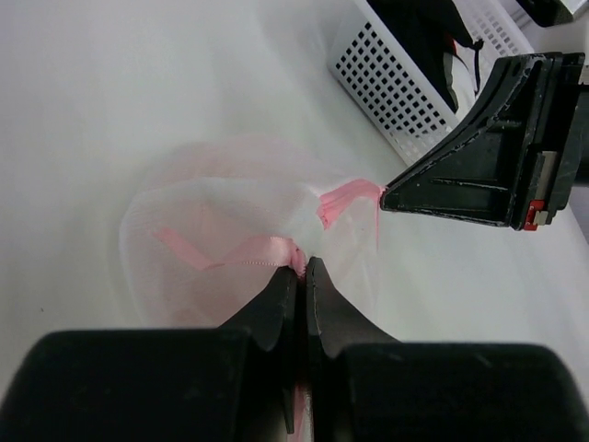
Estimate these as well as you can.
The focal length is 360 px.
In this picture, how far from the camera is the pink fabric at x=274, y=257? Answer in a sentence. The pink fabric at x=274, y=257 sits about 5.5 inches away.
Is the pink fabric at x=274, y=257 leftward or rightward of the gripper? Tell me briefly. Looks like left.
